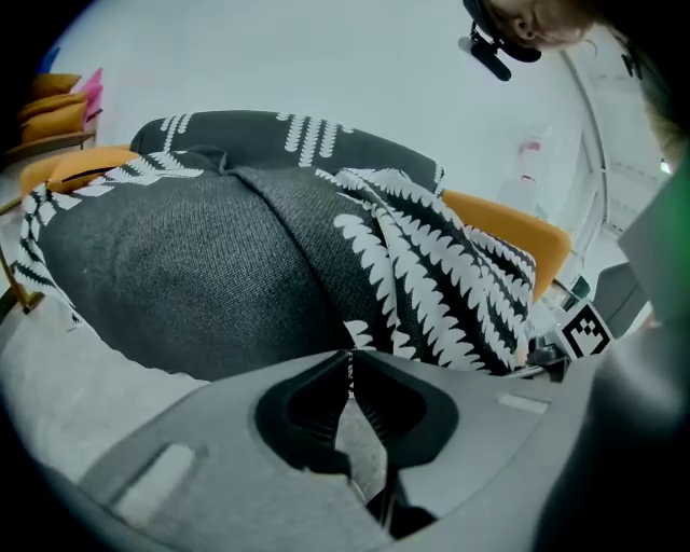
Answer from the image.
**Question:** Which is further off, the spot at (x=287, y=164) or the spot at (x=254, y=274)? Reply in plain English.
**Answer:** The spot at (x=287, y=164) is further away.

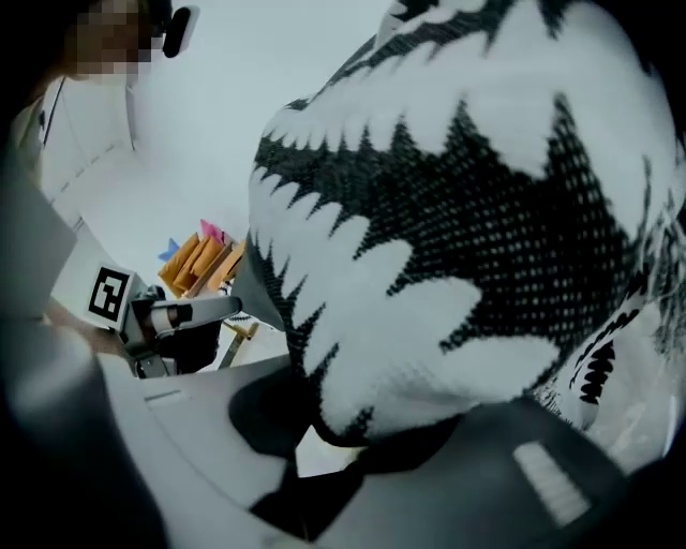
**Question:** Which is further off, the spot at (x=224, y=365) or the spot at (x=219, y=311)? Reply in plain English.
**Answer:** The spot at (x=224, y=365) is further away.

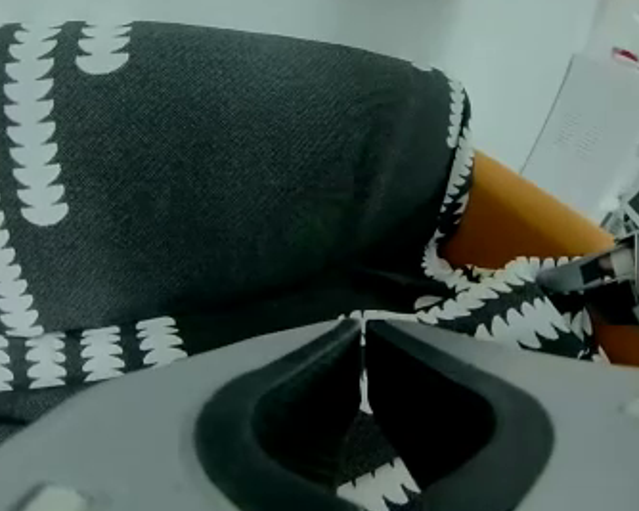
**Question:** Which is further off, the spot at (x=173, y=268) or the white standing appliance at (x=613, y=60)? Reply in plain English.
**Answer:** The white standing appliance at (x=613, y=60) is further away.

